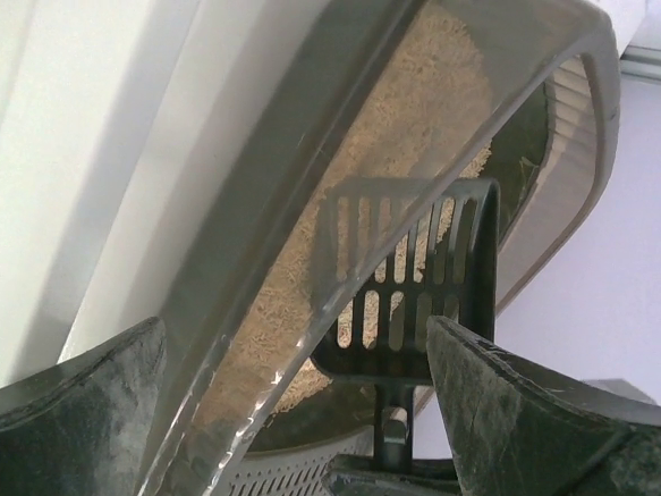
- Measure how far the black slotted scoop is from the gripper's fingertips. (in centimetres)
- 12.0 cm.
